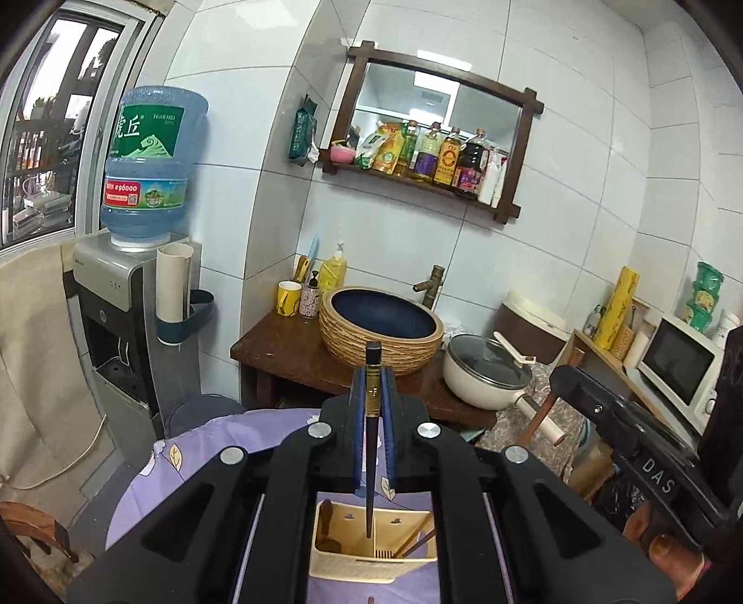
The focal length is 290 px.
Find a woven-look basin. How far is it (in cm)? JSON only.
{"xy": [416, 343], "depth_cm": 73.0}
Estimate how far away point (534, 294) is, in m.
1.063
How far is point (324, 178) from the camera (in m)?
1.005
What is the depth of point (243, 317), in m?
0.785
